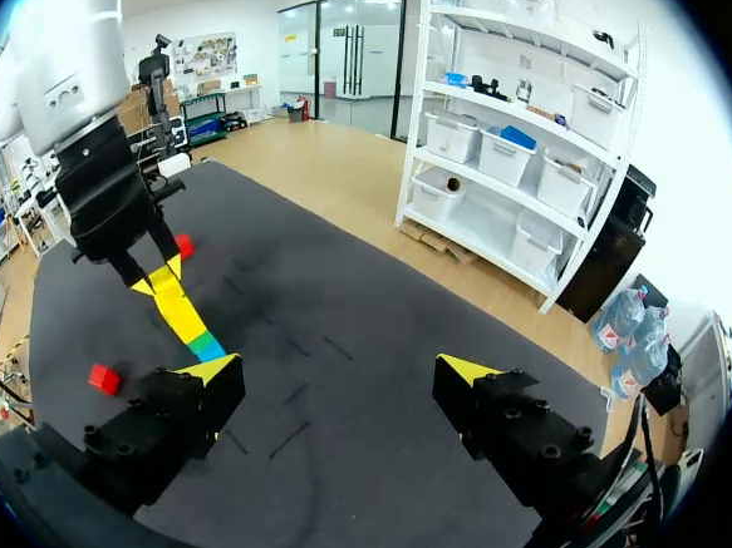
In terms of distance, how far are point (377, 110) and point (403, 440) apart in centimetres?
344.9

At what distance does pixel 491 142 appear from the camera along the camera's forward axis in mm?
1051

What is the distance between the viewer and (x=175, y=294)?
0.752 feet

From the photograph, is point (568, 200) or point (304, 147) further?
point (304, 147)

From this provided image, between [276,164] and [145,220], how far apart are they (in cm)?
243.3

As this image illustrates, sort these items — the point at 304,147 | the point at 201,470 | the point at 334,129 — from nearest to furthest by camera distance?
the point at 201,470 → the point at 304,147 → the point at 334,129

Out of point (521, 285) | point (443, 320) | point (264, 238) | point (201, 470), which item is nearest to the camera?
point (201, 470)

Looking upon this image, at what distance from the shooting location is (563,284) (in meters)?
1.121

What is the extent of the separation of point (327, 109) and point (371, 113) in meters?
0.740

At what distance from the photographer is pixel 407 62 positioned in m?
2.263

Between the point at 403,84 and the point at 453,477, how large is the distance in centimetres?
331.3

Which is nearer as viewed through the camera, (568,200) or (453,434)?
(453,434)

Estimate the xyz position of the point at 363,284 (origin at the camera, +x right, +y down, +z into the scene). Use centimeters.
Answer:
(-0.4, 1.5, 38.5)

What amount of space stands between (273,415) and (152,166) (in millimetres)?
2555

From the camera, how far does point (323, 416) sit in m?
0.245

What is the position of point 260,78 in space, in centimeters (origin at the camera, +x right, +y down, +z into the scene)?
(-147.4, -283.0, 283.6)

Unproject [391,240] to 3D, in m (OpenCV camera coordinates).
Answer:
(0.152, -0.204, 1.593)

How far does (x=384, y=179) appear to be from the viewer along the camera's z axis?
7.102 feet

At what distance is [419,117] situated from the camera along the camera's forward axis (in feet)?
4.000

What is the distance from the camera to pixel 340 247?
1.436ft

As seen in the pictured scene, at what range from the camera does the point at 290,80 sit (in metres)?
3.073

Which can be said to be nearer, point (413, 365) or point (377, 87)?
point (413, 365)

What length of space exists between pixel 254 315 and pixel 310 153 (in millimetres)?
2560
